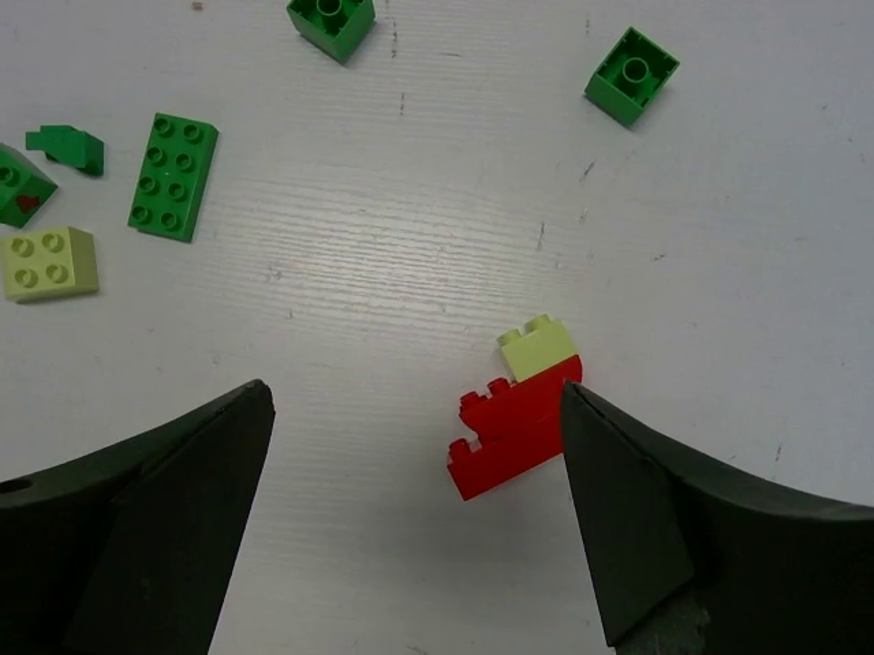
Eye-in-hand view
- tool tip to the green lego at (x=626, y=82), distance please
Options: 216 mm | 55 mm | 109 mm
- 216 mm
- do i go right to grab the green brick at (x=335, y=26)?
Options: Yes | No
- No
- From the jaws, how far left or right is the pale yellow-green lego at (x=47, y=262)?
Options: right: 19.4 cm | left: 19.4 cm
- left: 19.4 cm
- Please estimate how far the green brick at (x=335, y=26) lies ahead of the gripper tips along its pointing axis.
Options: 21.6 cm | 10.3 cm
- 21.6 cm
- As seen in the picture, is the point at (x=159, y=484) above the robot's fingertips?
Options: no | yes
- no
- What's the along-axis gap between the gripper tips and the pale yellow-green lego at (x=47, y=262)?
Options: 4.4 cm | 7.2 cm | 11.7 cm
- 11.7 cm
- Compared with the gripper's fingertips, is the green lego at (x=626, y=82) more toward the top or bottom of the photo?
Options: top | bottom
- top
